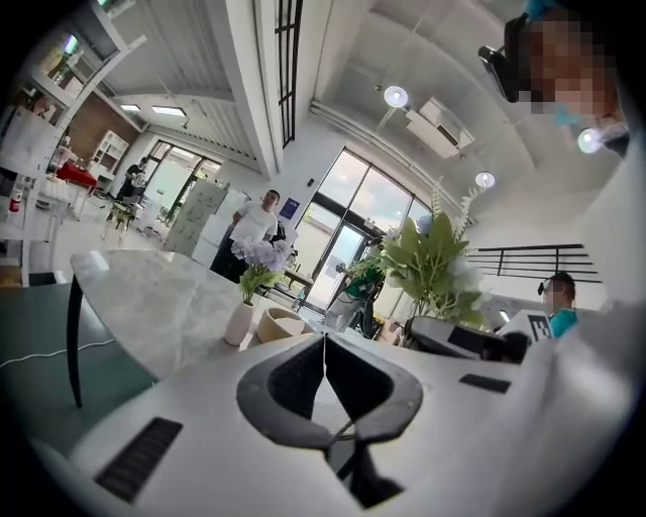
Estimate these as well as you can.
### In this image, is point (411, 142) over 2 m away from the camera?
yes

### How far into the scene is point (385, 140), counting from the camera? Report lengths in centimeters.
The depth is 284.5 cm.

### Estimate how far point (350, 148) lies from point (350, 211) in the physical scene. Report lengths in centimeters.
~166.2 cm

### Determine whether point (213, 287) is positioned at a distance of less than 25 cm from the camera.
no

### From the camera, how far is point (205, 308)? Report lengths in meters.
About 0.356 m from the camera.

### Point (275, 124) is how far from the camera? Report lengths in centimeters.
The depth is 170.8 cm.

